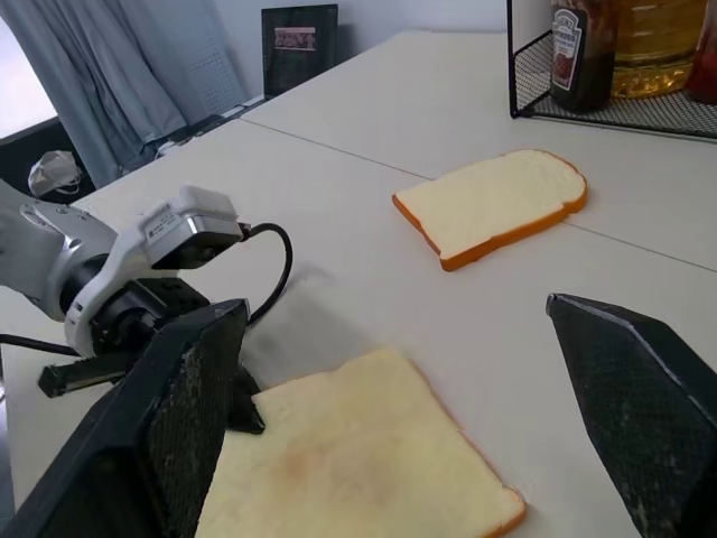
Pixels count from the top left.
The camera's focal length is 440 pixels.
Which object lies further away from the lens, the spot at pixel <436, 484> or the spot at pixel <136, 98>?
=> The spot at pixel <136, 98> is farther.
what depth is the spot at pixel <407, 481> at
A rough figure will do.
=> That's 20 centimetres.
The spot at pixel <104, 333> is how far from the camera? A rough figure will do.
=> About 24 centimetres.
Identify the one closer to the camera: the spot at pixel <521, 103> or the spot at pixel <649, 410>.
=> It looks like the spot at pixel <649, 410> is nearer.
